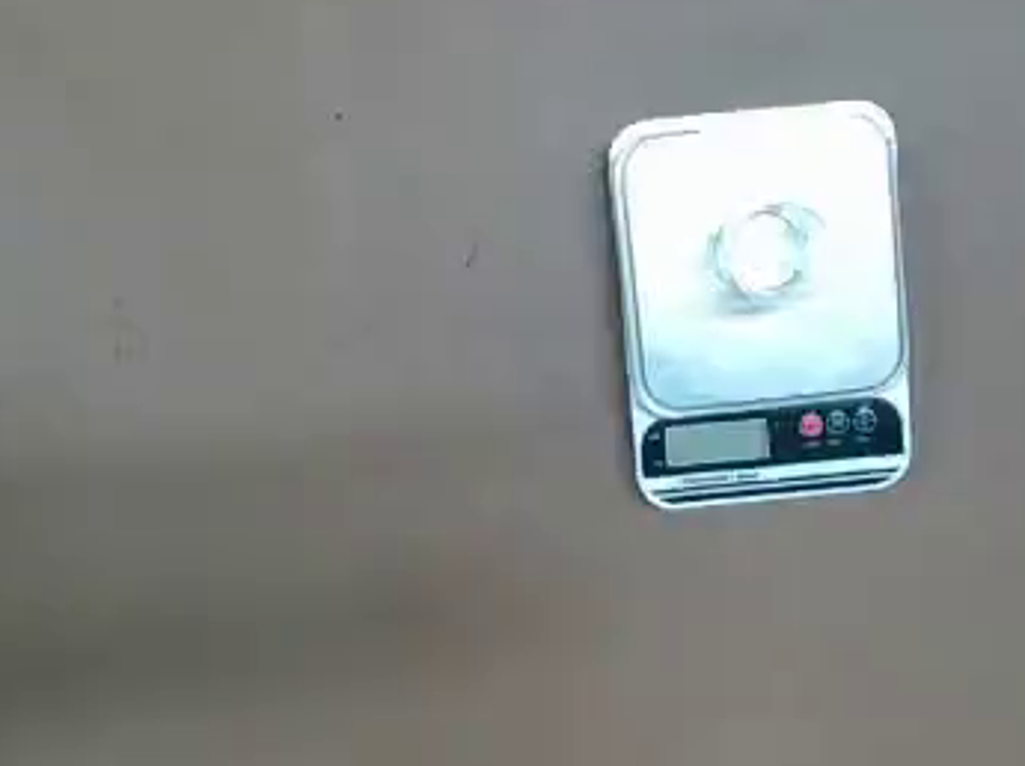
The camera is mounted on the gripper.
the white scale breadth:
5.6 inches
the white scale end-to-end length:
8.0 inches
